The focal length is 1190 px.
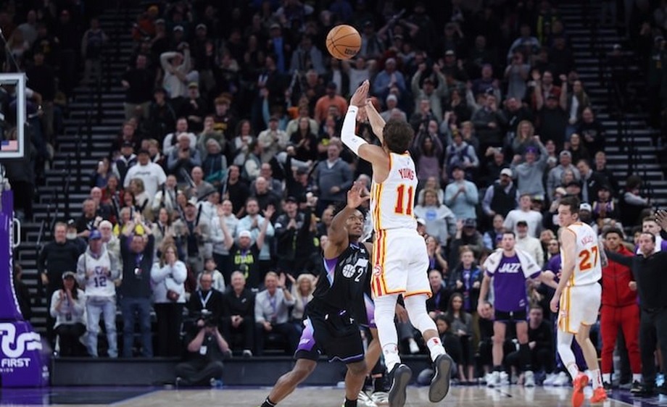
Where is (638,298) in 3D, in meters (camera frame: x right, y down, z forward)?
(4.21, 1.32, 16.41)

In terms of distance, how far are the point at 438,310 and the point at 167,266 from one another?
4249mm

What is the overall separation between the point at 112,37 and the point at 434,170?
31.3 ft

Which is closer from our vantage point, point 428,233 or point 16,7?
point 428,233

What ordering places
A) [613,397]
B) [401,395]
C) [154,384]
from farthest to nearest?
[154,384] > [613,397] > [401,395]

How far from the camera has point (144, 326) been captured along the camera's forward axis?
60.5 feet

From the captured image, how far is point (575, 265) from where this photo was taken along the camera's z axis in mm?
13766

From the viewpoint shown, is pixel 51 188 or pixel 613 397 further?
pixel 51 188

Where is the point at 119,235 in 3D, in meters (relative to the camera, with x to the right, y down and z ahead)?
(-3.37, 0.51, 18.73)

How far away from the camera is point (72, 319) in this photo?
60.7 ft

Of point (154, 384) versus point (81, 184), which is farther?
point (81, 184)

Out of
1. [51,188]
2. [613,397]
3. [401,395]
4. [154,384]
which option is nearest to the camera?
[401,395]

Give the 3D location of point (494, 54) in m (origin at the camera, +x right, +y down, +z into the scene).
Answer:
(3.32, -3.07, 24.44)

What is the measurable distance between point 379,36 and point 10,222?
9.91 metres

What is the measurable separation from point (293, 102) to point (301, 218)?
4199mm

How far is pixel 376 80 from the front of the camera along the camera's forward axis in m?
23.0

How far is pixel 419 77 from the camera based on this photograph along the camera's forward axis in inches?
901

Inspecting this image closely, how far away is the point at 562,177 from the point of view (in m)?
20.5

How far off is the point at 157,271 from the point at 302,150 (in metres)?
4.19

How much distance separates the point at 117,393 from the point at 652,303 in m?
7.33

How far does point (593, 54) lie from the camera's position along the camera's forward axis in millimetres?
26344

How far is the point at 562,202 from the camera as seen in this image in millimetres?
13805

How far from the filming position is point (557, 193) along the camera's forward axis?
19.9 metres
